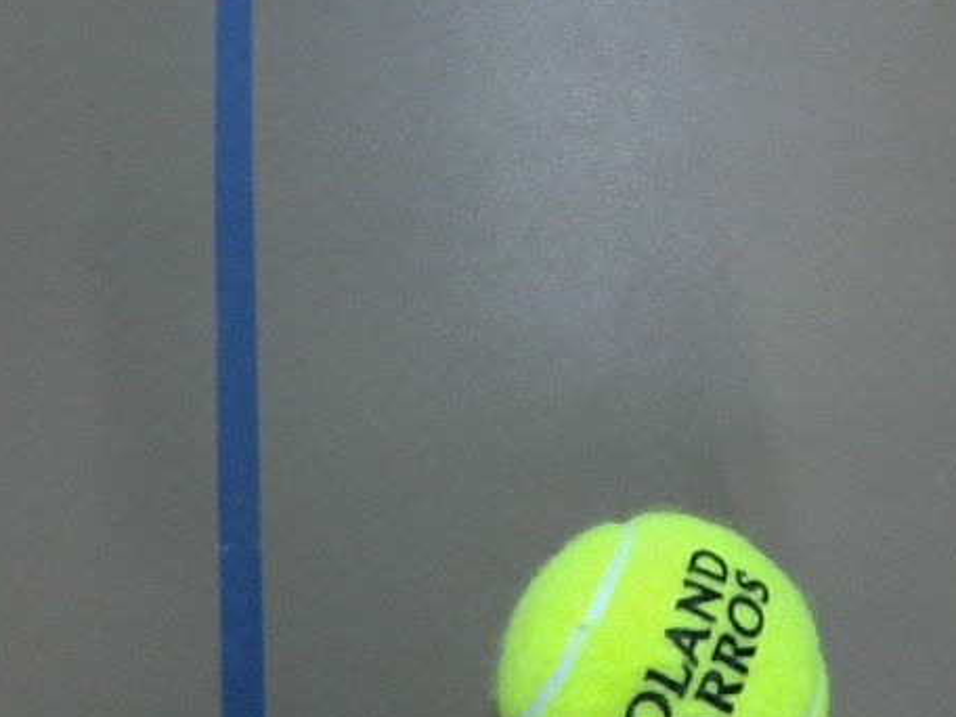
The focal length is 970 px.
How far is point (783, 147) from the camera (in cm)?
28.1
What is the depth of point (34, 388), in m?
0.245
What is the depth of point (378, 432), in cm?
24.9
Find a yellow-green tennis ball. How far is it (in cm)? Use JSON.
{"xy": [663, 680], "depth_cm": 17.9}
